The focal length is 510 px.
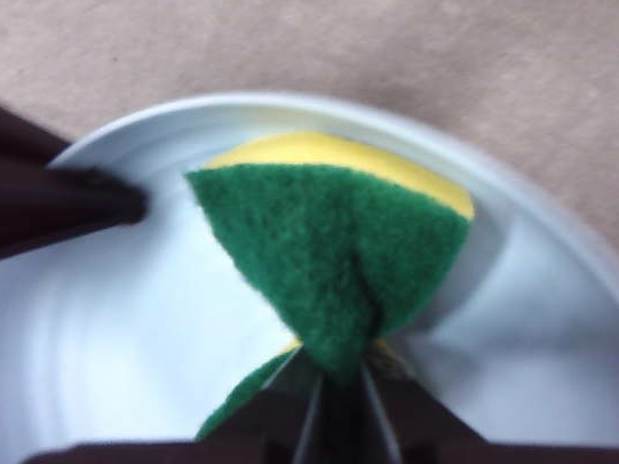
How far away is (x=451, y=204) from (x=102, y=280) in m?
0.154

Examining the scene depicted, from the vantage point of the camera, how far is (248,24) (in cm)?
39.0

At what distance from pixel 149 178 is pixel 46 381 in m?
0.090

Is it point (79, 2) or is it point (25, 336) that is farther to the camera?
point (79, 2)

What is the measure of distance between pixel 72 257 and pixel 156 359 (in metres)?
0.054

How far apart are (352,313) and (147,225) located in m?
0.133

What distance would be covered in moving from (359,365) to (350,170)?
4.4cm

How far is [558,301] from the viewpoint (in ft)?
0.626

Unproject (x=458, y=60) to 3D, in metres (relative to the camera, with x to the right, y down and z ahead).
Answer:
(0.099, -0.115, 0.343)

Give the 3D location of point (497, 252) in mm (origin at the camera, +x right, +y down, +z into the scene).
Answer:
(75, 8, 203)

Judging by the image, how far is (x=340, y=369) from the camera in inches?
4.30

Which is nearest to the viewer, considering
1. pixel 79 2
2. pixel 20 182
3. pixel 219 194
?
pixel 219 194

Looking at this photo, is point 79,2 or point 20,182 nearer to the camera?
point 20,182

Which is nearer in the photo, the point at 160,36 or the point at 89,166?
the point at 89,166

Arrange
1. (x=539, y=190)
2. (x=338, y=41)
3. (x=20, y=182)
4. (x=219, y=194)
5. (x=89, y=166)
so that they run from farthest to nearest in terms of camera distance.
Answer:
(x=338, y=41) → (x=539, y=190) → (x=89, y=166) → (x=20, y=182) → (x=219, y=194)

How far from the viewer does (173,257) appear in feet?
0.741

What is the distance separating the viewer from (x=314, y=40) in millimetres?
372

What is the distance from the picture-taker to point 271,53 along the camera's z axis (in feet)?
1.234

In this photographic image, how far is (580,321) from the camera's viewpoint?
0.610ft

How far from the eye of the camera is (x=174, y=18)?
40.6 centimetres

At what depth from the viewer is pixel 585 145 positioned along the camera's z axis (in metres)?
0.306

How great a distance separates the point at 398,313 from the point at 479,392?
0.094 metres

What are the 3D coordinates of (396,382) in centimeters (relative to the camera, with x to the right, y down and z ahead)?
(1.7, 2.9, 9.9)
